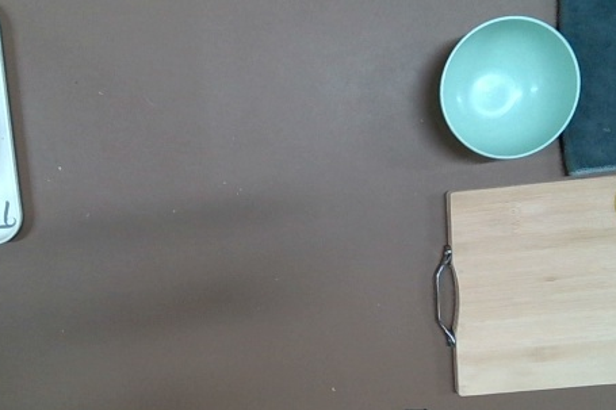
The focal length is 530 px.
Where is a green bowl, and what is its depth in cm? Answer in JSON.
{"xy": [509, 85], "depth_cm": 53.5}
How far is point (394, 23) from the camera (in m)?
0.540
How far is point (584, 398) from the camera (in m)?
0.599
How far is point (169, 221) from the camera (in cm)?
58.3
